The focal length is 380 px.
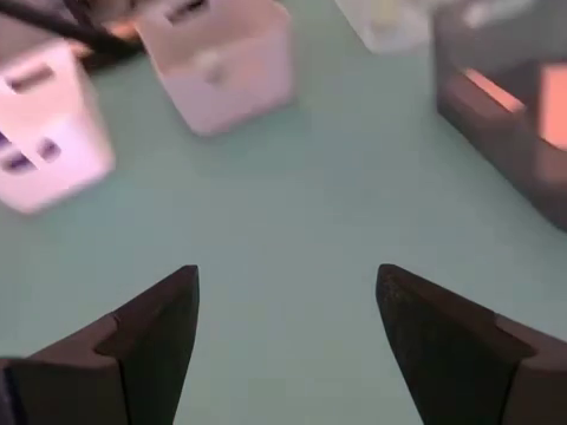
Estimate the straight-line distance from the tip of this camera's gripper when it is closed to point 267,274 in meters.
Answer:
0.171

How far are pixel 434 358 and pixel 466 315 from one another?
12 mm

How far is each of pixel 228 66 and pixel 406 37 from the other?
0.633 feet

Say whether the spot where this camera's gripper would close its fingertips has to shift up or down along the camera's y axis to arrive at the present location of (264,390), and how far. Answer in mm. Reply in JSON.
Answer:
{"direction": "down", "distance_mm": 88}

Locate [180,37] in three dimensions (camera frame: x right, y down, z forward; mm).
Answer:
(-130, -221, 471)

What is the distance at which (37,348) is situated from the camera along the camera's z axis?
0.277 meters

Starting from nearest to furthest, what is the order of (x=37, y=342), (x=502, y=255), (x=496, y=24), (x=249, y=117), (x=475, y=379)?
(x=475, y=379), (x=502, y=255), (x=37, y=342), (x=496, y=24), (x=249, y=117)

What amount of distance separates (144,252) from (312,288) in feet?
0.483

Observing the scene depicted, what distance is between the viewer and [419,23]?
1.303ft

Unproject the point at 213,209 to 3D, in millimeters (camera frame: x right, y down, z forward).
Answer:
(-61, -3, 328)

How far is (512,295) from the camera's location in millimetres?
236

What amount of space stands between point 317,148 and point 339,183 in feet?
0.158

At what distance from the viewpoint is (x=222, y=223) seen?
1.037 ft

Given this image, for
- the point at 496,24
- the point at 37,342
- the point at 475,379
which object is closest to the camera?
the point at 475,379

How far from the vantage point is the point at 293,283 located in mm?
269

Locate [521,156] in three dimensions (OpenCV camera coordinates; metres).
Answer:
(0.151, -0.036, 0.257)

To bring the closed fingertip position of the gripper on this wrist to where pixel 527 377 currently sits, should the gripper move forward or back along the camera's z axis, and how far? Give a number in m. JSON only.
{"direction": "back", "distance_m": 0.050}

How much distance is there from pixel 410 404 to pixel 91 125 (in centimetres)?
35.1

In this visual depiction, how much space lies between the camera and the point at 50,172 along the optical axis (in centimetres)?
35.1

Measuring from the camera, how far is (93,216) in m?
0.354

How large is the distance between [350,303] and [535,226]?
12.9cm

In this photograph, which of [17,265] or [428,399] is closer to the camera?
[428,399]

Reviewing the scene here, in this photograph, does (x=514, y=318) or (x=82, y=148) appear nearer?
(x=514, y=318)

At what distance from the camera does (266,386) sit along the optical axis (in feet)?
0.757

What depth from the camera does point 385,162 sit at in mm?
320

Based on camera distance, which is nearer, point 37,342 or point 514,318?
point 514,318

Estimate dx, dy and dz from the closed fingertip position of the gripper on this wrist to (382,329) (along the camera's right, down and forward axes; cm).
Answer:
(5.9, 5.3, 12.9)
